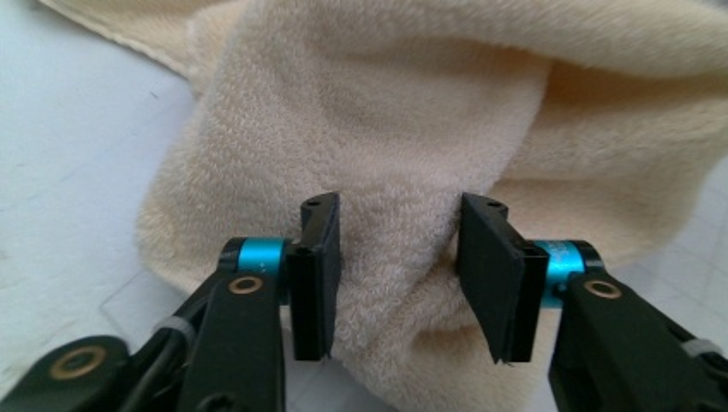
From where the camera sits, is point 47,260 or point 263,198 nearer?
point 263,198

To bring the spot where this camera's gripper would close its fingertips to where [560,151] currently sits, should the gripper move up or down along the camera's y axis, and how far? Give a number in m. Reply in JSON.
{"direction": "up", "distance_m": 0.025}

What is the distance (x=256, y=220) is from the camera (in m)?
0.113

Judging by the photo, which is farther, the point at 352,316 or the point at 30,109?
the point at 30,109

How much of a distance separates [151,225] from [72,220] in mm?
52

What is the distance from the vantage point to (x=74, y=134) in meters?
0.160

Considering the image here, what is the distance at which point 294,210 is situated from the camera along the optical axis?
0.111 m

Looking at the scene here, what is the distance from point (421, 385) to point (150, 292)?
0.093 m

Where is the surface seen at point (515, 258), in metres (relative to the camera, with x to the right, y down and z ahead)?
(0.029, 0.010, 0.071)

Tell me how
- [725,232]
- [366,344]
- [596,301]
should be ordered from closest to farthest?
[596,301], [366,344], [725,232]

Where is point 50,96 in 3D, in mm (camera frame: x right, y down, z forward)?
(-144, -50, 170)

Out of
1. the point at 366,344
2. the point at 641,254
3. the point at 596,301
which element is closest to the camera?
the point at 596,301

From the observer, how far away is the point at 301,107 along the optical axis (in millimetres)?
116

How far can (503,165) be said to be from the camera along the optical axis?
11.7cm

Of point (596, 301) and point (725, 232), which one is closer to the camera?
point (596, 301)

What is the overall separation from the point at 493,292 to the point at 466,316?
0.025 metres

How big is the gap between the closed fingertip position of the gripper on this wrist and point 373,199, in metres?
0.013

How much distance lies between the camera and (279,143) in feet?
0.368

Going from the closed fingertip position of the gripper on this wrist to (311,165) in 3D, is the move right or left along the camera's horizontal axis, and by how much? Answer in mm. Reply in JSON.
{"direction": "left", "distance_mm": 26}

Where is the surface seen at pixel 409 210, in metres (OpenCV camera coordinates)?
(0.013, 0.001, 0.104)

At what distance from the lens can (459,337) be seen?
10.3cm

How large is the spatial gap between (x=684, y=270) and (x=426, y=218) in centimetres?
11.5

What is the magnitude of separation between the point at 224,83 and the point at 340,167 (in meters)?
0.043

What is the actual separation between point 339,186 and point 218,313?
5.8cm

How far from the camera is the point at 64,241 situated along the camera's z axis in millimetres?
136

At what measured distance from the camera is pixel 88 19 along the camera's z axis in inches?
7.66

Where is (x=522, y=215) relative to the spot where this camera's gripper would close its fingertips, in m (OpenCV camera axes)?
(0.044, -0.004, 0.012)
